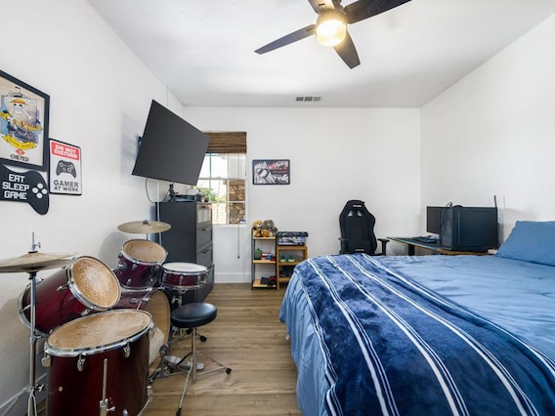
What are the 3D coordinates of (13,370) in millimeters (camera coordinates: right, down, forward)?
(-1510, 930, 1413)

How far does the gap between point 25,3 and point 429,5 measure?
2.77 metres

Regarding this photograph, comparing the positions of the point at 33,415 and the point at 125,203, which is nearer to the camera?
the point at 33,415

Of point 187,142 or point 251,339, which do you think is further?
point 187,142

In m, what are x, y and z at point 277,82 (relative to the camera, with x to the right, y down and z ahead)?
(0.00, -1.63, 3.14)

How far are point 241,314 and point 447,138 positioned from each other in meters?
3.59

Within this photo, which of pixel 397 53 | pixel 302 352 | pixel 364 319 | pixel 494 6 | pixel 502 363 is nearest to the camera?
pixel 502 363

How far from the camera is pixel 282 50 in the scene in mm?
2487

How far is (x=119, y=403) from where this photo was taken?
1.07m

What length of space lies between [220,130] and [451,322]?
3804 mm

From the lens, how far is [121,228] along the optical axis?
2024mm

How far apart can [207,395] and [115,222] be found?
1700mm

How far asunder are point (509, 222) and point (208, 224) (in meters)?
3.48

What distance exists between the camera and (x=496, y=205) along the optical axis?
258cm

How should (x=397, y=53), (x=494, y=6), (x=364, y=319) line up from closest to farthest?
(x=364, y=319) < (x=494, y=6) < (x=397, y=53)

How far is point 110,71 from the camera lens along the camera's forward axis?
7.40 ft

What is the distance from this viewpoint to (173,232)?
290 centimetres

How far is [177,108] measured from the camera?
3670 mm

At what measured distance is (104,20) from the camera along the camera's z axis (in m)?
2.15

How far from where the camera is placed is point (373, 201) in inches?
157

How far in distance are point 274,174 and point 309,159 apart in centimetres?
62

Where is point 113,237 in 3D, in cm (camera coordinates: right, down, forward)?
(-152, 28, 228)
